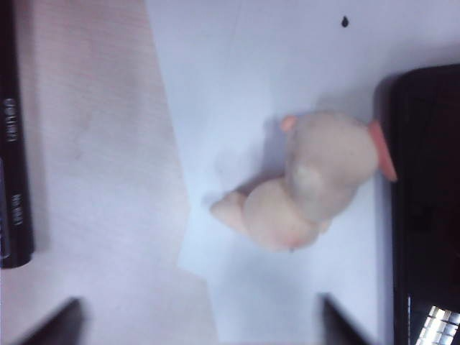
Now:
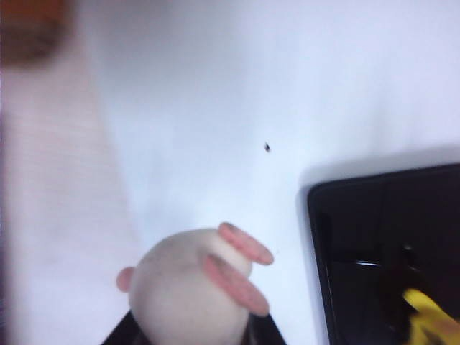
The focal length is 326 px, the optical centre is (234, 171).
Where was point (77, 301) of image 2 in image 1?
[102, 205]
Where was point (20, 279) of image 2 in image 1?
[39, 178]
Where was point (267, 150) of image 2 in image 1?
[345, 26]
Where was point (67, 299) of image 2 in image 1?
[90, 202]
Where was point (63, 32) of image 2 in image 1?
out of view
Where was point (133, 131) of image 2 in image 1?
out of view
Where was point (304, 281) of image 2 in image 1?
[370, 200]
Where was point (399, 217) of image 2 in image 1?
out of view
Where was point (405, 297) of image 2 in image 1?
out of view
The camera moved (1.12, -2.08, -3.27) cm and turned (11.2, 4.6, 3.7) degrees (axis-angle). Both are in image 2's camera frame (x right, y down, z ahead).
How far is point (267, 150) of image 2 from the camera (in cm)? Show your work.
In image 1: (345, 26)
Lens distortion: small
Corrected for the turn = (345, 26) rotated by (-11.2, -4.6, -3.7) degrees = (304, 94)
Shift in y = 94 - 150 = -56 px
Pixels from centre = 94 - 171 = -77 px
Depth = (focal length * move down - pixels from centre * move ahead) / shift = (326 * (-2.08) - (-77) * (-3.27)) / (-56) = (-678.08 - 251.79) / (-56) = -929.87 / (-56) = 16.6 cm
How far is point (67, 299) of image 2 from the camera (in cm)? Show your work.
In image 1: (90, 202)
Lens distortion: small
Corrected for the turn = (90, 202) rotated by (-11.2, -4.6, -3.7) degrees = (55, 282)
Shift in y = 282 - 299 = -17 px
Pixels from centre = 282 - 171 = 111 px
Depth = (focal length * move down - pixels from centre * move ahead) / shift = (326 * (-2.08) - 111 * (-3.27)) / (-17) = (-678.08 - (-362.97)) / (-17) = -315.11 / (-17) = 18.5 cm
